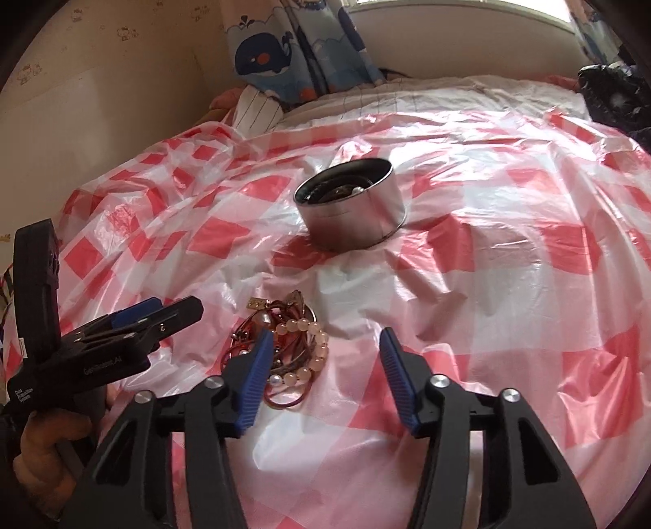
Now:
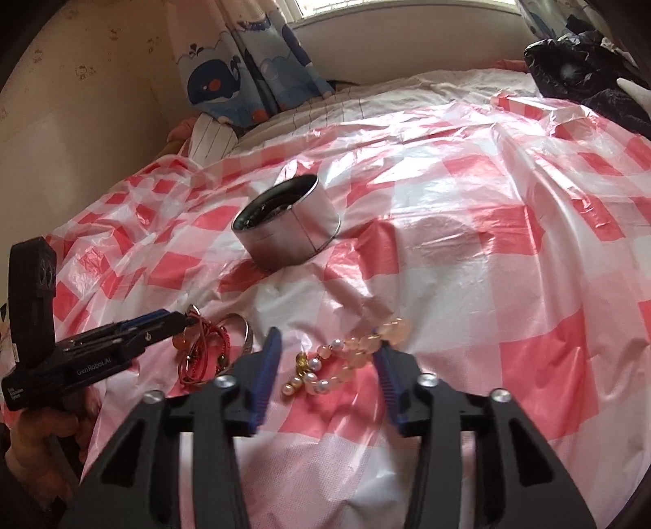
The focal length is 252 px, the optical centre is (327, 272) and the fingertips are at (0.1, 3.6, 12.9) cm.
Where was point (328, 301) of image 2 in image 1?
[402, 291]
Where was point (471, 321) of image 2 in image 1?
[540, 327]
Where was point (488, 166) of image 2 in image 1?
[549, 182]
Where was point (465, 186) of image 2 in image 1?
[530, 198]
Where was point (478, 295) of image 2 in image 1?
[546, 303]
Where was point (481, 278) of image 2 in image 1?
[548, 288]
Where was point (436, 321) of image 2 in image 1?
[510, 322]
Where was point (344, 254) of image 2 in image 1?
[416, 245]
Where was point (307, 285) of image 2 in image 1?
[379, 272]
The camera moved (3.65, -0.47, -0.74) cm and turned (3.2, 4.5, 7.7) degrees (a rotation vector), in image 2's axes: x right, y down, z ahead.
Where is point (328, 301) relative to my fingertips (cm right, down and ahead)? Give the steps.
Same point in image 1: (402, 291)
Lens distortion: small
Without the rotation = (402, 291) rotated by (-3.2, -4.5, -7.7) degrees = (384, 296)
Disparity in x = 384 - 328 = 56 px
Pixels from centre = 384 - 327 = 57 px
Depth = (focal length * move right - pixels from centre * move ahead) / disparity = (252 * 3.65 - 57 * (-0.74)) / 56 = (919.8 - (-42.18)) / 56 = 961.98 / 56 = 17.2 cm
Right of the camera = (x - centre x) * depth / focal length = (328 - 327) * 17.2 / 252 = 0.1 cm
Down from the camera = (y - centre y) * depth / focal length = (301 - 272) * 17.2 / 252 = 2.0 cm
Offset = (right, down, depth) - fingertips = (0.1, 2.0, 17.2) - (0.1, 3.6, 12.9) = (0.0, -1.6, 4.3) cm
Between the fingers? no
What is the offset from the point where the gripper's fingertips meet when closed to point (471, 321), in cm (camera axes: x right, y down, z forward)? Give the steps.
Same point in image 1: (540, 327)
Lens distortion: too large to triangulate
Depth by eye: about 11.1 cm
Right of the camera: about 7.3 cm
Down from the camera: about 2.5 cm
Offset = (right, down, depth) - fingertips = (7.3, 2.5, 11.1) - (0.1, 3.6, 12.9) = (7.2, -1.1, -1.8) cm
Between the fingers? no
